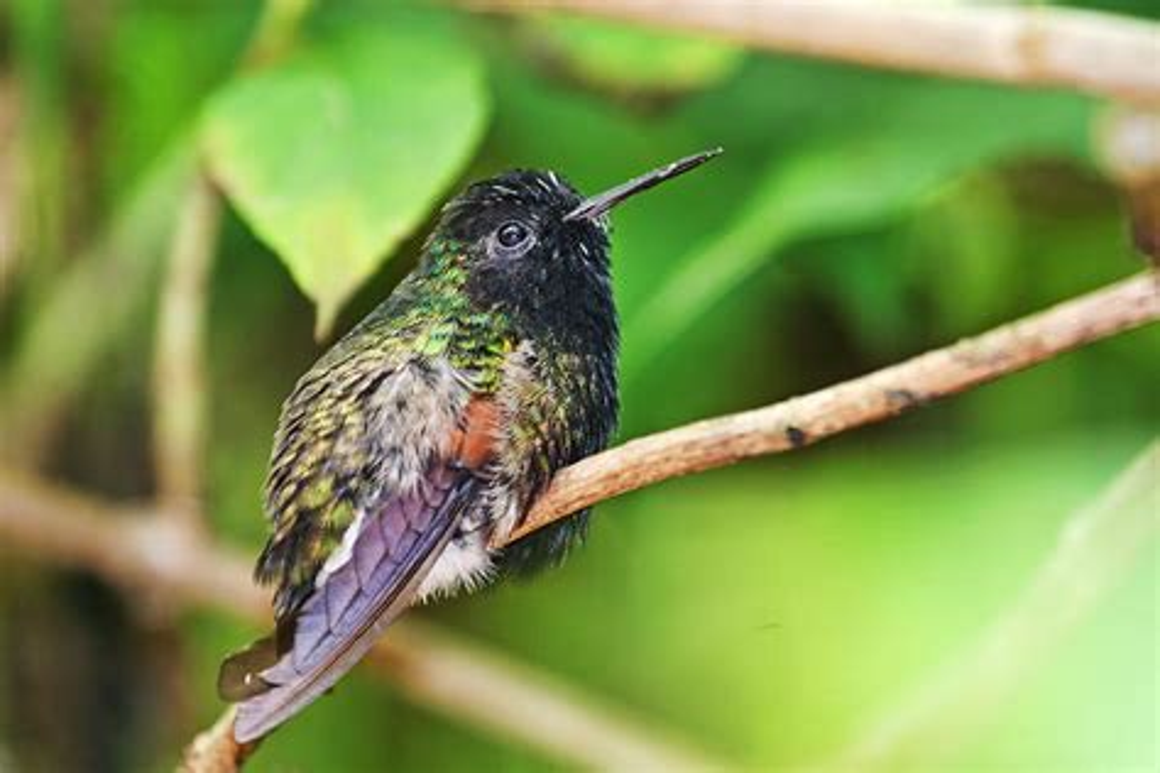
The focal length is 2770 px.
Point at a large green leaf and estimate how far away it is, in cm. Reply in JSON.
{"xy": [346, 150], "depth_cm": 32.7}
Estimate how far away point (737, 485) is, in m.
0.432
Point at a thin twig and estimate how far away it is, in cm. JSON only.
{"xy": [184, 355], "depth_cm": 37.4}
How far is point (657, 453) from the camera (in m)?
0.268
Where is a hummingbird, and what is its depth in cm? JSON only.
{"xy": [439, 434], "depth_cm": 28.2}
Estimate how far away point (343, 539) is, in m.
0.277
